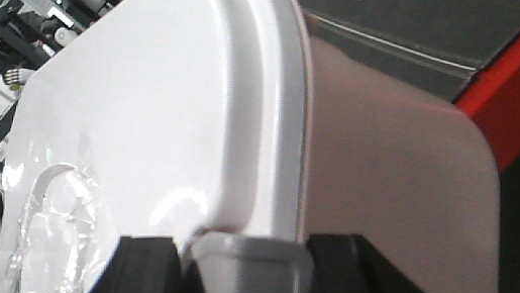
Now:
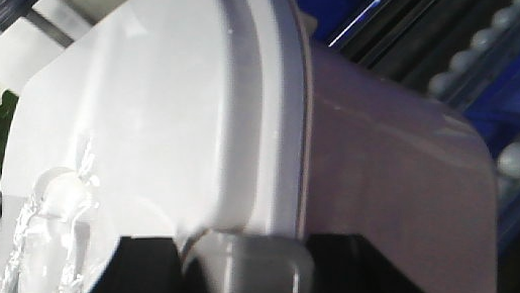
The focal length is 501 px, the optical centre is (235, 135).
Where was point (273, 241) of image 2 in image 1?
[272, 242]
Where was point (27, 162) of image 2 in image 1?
[29, 159]
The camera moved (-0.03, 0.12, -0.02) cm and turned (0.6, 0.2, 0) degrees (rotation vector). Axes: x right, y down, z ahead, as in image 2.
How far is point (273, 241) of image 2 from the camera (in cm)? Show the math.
Same point in image 1: (272, 242)
Lens distortion: small
Corrected for the turn = (272, 242) rotated by (-0.6, -0.2, 0) degrees = (270, 247)
Parallax in y = 247 − 241 = 6 px, too small to triangulate
Depth by eye ≈ 10.6 cm
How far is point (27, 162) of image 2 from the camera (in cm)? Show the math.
Same point in image 1: (29, 159)
Lens distortion: small
Corrected for the turn = (29, 159) rotated by (-0.6, -0.2, 0) degrees = (27, 164)
Parallax in y = 164 − 162 = 2 px, too small to triangulate
Depth by eye ≈ 23.2 cm
